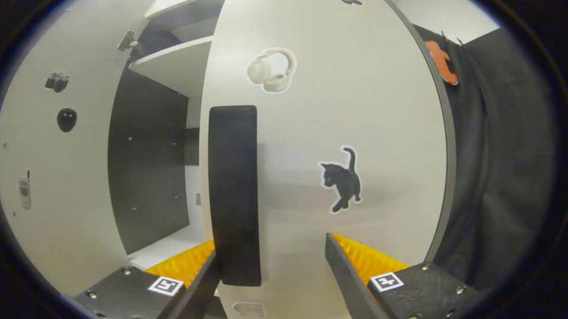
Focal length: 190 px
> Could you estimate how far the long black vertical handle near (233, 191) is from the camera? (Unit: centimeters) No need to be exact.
~11 cm
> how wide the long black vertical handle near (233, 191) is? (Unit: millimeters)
~31 mm
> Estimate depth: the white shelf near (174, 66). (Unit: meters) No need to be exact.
~0.29 m
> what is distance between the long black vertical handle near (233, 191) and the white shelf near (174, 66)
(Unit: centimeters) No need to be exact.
~34 cm
